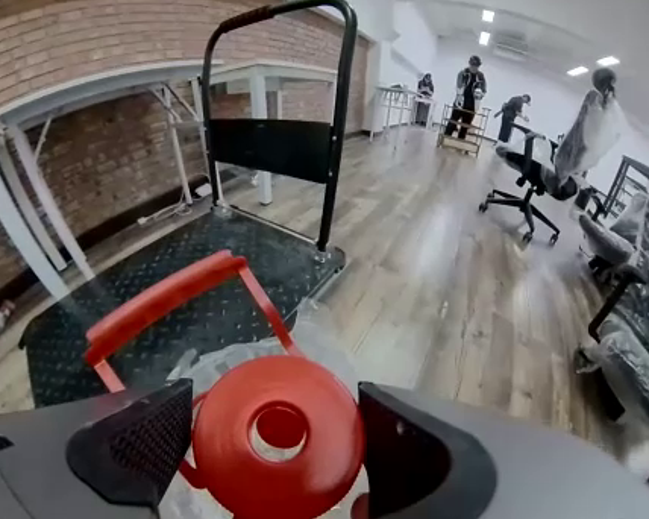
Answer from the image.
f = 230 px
Figure out whether pixel (x=340, y=117) or pixel (x=385, y=76) is nearer the camera. Answer in a sentence.
Pixel (x=340, y=117) sits closer.
Tell me how far into the scene pixel (x=343, y=132) sits, measured from the camera. Measure in cm. A rough figure will do. Tell me briefly.
Approximately 47 cm.
What distance is pixel (x=276, y=164) from the camera at? Measure in cm. A rough figure will do. Answer in a sentence.
The depth is 58 cm.
